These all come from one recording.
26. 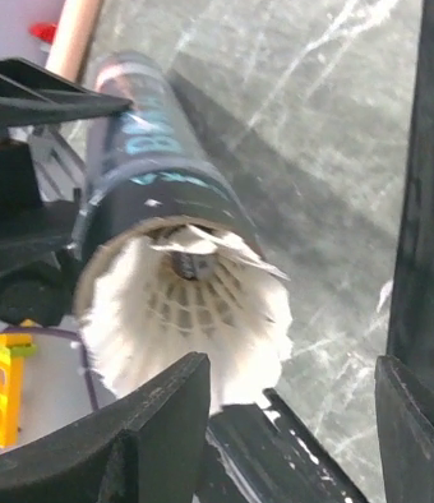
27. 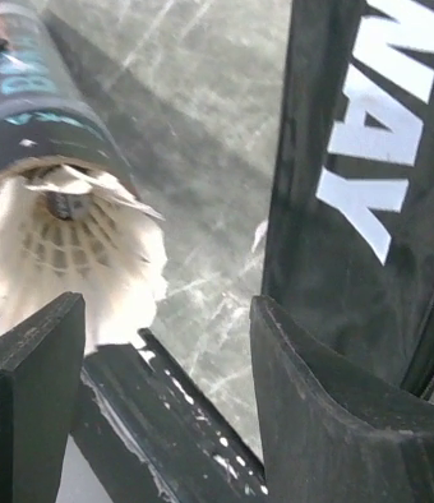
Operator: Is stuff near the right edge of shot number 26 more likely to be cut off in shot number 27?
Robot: no
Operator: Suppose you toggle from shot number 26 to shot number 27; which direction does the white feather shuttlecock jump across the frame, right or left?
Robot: left
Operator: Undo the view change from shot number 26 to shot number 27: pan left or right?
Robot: left
